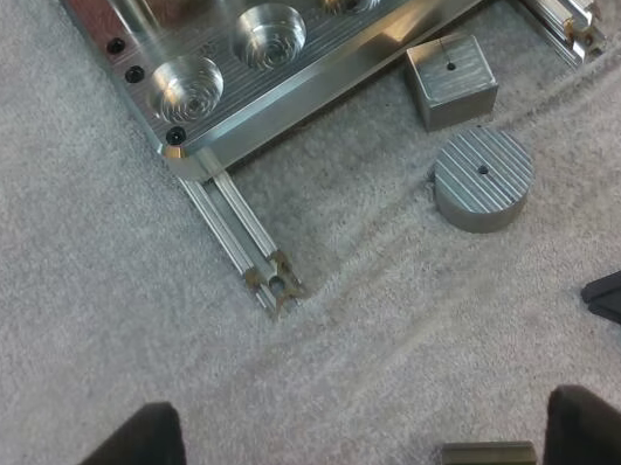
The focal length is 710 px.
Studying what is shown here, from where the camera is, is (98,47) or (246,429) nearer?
(246,429)

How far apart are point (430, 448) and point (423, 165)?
153mm

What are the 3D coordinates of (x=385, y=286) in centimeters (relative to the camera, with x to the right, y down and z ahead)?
(4.0, 2.9, 38.1)

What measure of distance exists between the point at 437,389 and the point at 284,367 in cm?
8.0

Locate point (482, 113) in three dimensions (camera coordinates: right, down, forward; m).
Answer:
(0.098, -0.068, 0.405)

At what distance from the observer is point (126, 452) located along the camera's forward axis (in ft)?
0.27

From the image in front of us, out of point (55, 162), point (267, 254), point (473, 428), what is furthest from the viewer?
point (55, 162)

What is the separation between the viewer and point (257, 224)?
1.243 feet

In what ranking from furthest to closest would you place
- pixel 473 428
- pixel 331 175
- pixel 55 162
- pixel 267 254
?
pixel 55 162 → pixel 331 175 → pixel 267 254 → pixel 473 428

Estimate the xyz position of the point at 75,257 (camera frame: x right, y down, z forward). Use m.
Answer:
(-0.134, 0.014, 0.413)

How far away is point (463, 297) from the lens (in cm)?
37.3

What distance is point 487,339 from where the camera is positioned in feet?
1.19

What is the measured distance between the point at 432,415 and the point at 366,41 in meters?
0.20

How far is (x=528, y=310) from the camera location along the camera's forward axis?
36.6 cm

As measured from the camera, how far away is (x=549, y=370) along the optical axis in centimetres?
35.4

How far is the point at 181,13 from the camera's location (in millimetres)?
391

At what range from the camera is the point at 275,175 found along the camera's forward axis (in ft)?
1.36

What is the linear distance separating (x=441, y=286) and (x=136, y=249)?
0.567ft

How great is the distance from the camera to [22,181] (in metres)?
0.43

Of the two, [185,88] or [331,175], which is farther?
[331,175]

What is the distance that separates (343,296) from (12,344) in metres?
0.18

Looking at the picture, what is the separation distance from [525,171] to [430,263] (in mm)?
69

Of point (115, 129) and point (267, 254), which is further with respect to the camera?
point (115, 129)
